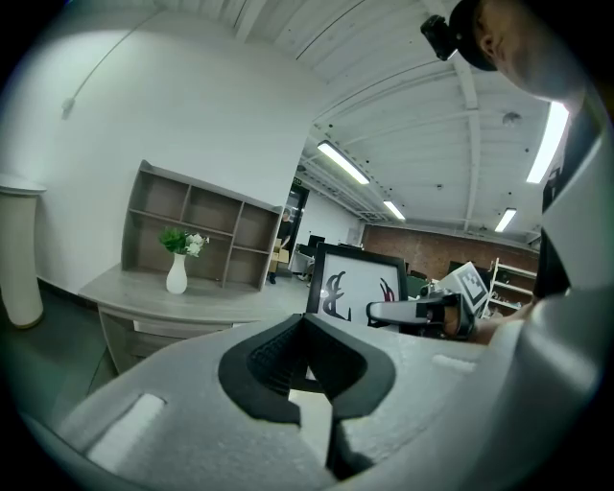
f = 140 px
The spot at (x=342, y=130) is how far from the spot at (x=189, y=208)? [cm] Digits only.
227.9
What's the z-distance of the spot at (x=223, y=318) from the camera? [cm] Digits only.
53.9
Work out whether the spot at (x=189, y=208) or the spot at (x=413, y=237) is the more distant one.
spot at (x=413, y=237)
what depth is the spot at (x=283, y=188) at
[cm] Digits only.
106.6
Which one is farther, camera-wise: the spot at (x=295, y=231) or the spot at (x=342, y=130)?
spot at (x=295, y=231)
